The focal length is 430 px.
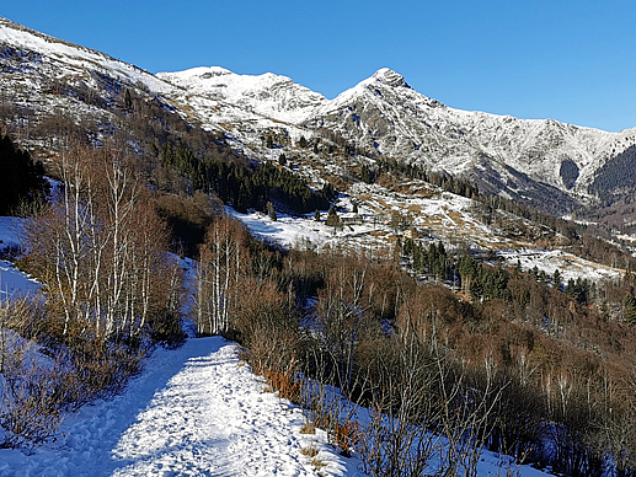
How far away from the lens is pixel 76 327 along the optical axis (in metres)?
16.4

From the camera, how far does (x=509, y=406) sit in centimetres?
2759

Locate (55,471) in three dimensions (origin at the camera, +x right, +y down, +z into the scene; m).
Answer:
(-4.28, 3.85, 7.11)

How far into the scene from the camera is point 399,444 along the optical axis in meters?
6.37

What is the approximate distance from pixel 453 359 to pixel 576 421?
14.1 meters

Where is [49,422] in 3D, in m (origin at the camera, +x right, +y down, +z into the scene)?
(-5.40, 3.76, 8.81)

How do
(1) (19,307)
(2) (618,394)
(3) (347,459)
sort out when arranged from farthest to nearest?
(2) (618,394)
(1) (19,307)
(3) (347,459)

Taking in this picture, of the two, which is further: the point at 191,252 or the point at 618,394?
the point at 191,252

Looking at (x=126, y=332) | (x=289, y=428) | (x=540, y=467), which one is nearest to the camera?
(x=289, y=428)

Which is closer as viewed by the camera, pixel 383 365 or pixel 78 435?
pixel 78 435

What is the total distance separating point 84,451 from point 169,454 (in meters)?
1.56

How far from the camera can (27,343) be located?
11.4 metres

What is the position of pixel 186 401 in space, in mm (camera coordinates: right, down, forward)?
(-4099, 5167, 13510)

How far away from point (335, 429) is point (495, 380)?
2306 cm

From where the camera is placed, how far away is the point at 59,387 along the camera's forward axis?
10.2 meters

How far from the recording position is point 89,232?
24.3 m

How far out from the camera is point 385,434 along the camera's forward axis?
7.62m

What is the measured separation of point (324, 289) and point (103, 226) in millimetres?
40696

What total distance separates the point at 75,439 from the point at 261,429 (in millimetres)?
3923

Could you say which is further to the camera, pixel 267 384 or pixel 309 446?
pixel 267 384

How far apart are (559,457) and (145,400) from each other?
98.2ft

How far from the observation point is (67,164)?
21751 millimetres

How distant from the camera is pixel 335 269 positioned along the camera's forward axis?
7163cm
